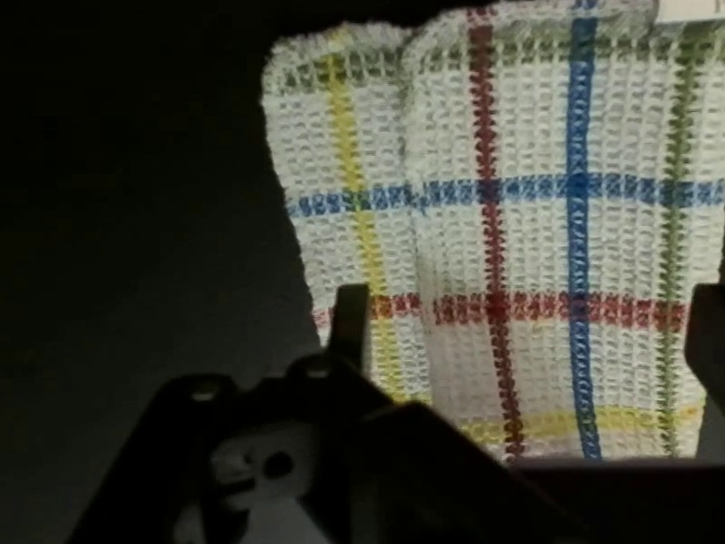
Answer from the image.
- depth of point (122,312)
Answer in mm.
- The camera is separated from point (122,312) by 261 mm.
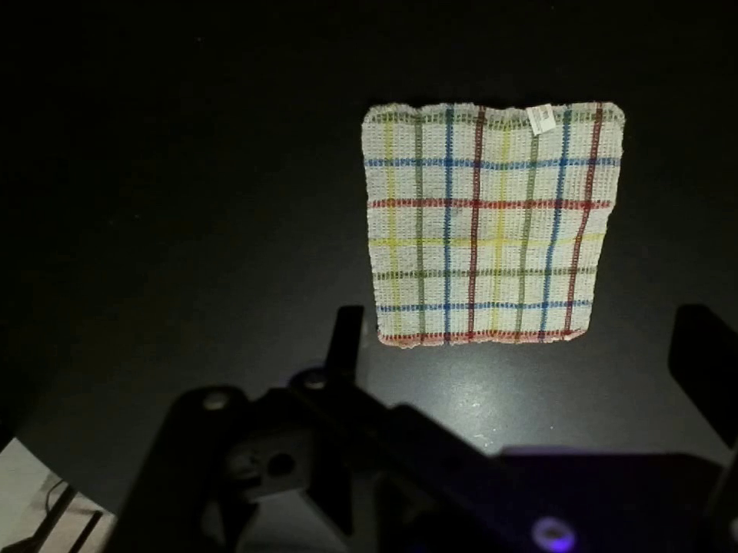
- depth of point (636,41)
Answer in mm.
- The camera is separated from point (636,41) by 486 mm.
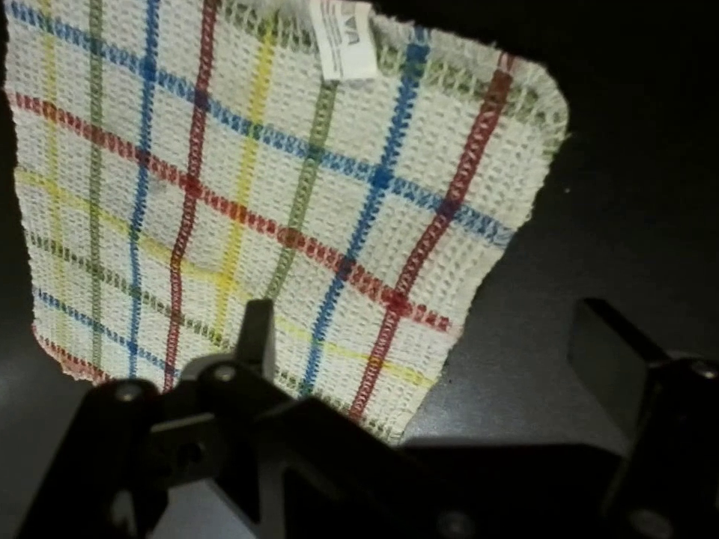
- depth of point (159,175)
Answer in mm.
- The camera is separated from point (159,175) by 260 mm.
